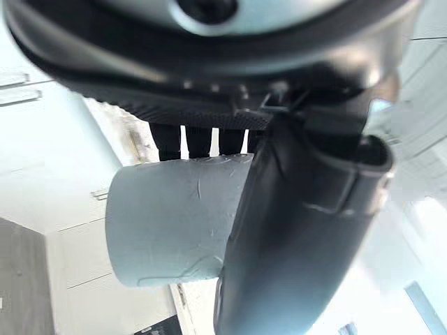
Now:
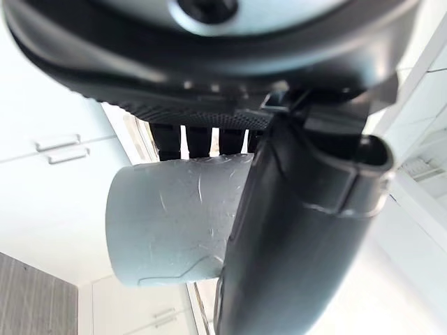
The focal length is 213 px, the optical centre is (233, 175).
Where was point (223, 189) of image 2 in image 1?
moved
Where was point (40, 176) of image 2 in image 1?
out of view
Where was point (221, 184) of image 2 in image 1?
moved
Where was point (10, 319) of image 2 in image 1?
out of view
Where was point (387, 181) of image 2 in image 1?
on the gripper
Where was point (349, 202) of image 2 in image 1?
on the gripper
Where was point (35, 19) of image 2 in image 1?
on the gripper
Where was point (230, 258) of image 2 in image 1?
on the gripper
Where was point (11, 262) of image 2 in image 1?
out of view
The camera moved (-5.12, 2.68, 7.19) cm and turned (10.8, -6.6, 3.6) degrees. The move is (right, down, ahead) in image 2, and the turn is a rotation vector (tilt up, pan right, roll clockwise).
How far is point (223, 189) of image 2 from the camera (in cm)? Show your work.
Same point in image 1: it moved, so can't triangulate
Estimated depth ≈ 9.9 cm
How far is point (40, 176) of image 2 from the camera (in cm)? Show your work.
Same point in image 1: out of view, so can't triangulate
Estimated depth ≈ 79.1 cm
